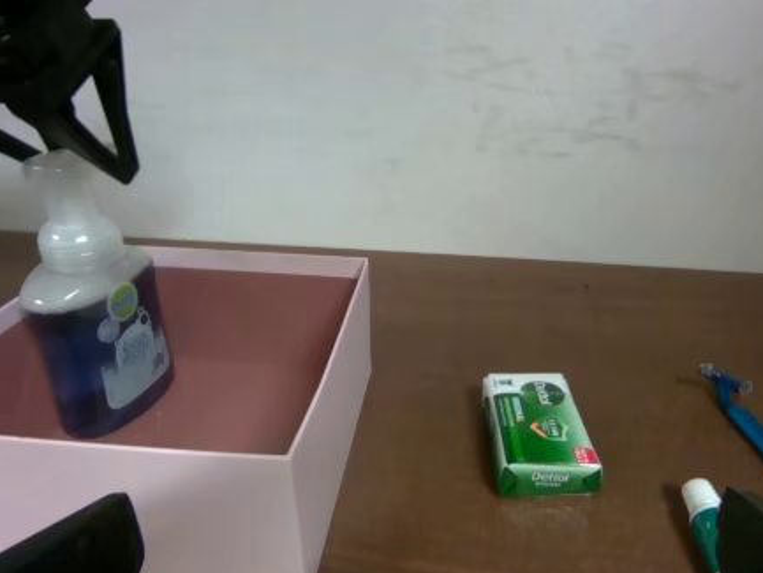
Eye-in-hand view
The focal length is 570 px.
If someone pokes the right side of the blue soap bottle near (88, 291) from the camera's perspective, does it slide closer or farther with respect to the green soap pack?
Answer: Farther
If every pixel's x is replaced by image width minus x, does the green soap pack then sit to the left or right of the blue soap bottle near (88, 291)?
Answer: Left
